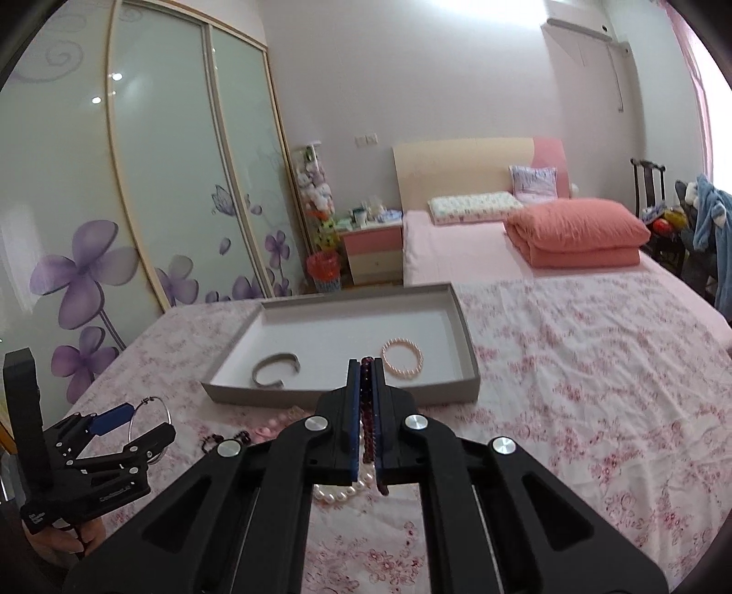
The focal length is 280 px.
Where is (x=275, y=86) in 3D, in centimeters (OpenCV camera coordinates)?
(-77.5, -181.9, 184.7)

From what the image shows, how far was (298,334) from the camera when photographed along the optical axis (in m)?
0.425

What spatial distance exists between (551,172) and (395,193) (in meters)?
1.340

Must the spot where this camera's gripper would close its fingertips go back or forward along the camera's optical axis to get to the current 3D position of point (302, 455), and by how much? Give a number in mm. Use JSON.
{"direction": "back", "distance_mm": 65}

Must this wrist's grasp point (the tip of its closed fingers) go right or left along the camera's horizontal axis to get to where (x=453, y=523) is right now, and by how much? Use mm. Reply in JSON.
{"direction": "right", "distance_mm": 17}

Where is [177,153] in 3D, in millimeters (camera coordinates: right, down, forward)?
(-911, -696, 1015)

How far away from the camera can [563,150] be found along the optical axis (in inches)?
66.54

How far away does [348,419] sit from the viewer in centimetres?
8.2

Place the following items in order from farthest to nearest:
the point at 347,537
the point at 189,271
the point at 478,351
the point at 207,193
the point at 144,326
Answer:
the point at 207,193
the point at 189,271
the point at 144,326
the point at 478,351
the point at 347,537

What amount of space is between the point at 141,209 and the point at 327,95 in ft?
5.760

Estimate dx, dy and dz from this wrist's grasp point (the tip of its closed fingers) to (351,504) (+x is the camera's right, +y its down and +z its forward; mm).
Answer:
(-12, 134, 56)

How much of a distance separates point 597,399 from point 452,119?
7.417ft

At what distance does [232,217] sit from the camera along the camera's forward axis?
148.0cm

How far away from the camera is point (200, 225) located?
1218 mm

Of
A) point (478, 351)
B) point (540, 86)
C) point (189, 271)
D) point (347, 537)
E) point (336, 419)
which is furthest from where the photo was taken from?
point (540, 86)

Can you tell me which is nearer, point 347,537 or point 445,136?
point 347,537

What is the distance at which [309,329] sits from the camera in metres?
0.430

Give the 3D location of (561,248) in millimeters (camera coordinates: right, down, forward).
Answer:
(830, -204, 974)

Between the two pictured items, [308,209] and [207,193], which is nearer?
[207,193]

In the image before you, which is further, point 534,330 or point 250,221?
point 250,221

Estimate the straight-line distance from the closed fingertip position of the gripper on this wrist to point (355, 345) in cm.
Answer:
25.2

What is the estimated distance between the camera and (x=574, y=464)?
0.158 meters

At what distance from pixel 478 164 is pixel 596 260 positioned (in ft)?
4.309

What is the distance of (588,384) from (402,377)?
217 mm

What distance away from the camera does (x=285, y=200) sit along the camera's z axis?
2112mm

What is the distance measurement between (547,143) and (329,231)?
1.987 metres

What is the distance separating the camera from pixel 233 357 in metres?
0.375
